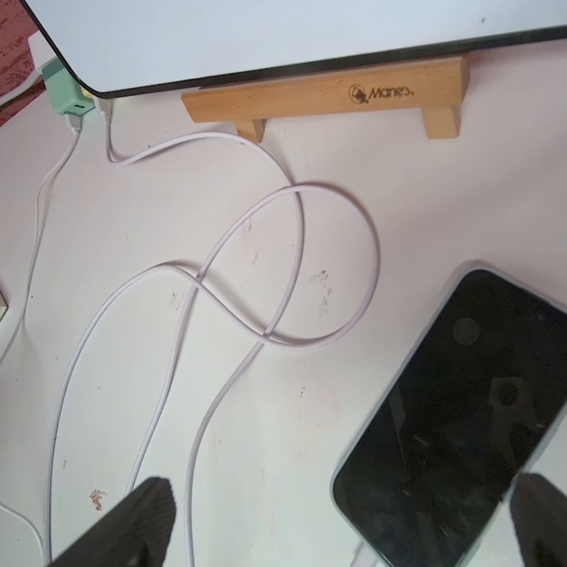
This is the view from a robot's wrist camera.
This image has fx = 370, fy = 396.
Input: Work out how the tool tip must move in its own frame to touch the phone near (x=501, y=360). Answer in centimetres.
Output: 8.2 cm right, 2.4 cm down, 8.9 cm forward
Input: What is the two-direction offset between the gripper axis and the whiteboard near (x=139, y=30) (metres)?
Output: 0.142 m left, 0.126 m up
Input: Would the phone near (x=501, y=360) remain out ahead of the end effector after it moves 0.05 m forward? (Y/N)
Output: Y
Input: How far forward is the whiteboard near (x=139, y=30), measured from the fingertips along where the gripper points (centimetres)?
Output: approx. 24.2 cm
